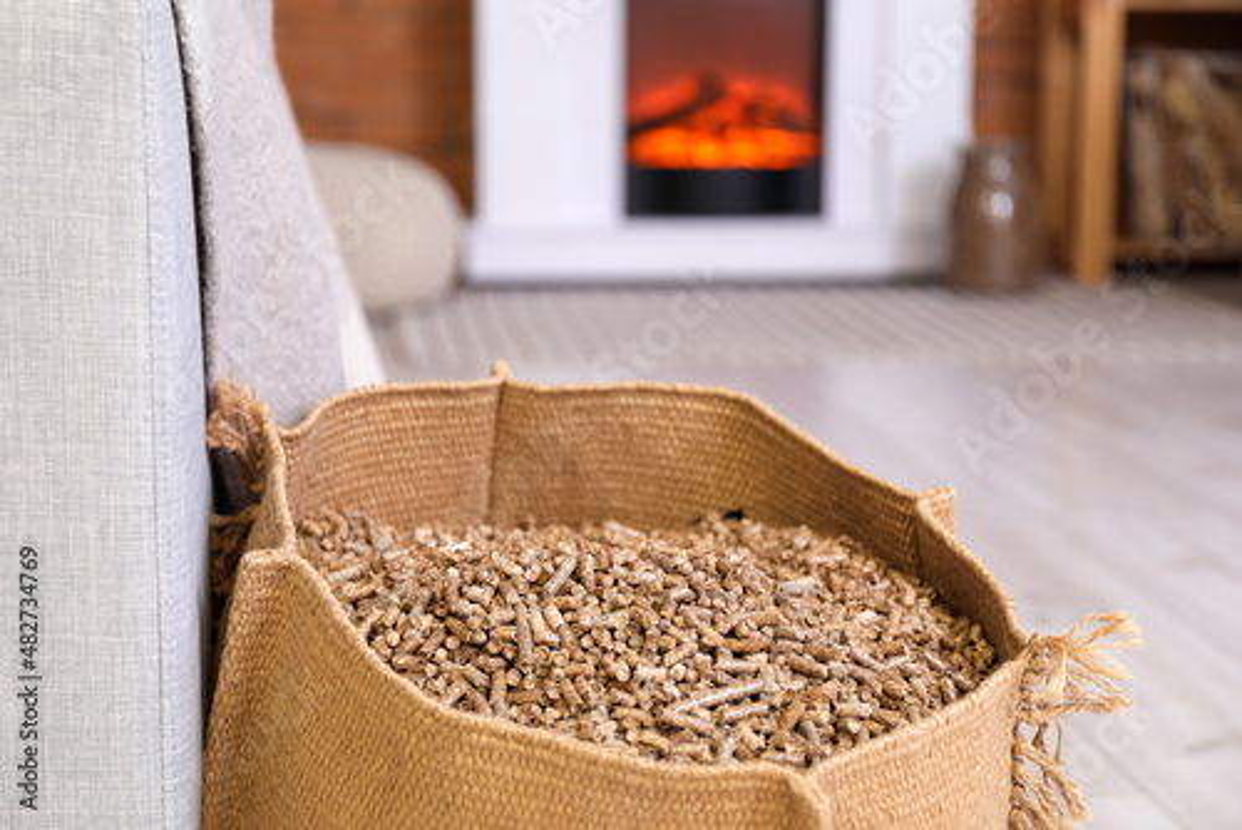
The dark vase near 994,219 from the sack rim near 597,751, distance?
9 ft

